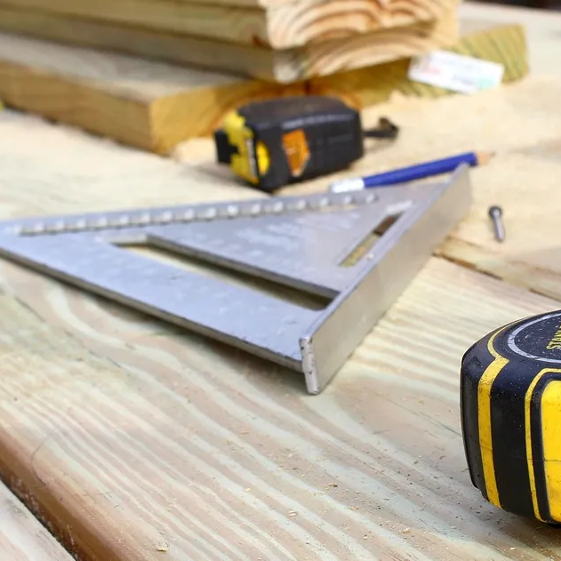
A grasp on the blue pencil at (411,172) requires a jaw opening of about 0.7 centimetres.
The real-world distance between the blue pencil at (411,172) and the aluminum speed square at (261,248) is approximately 12.6 centimetres.
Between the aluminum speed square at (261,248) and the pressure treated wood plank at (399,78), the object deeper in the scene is the pressure treated wood plank.
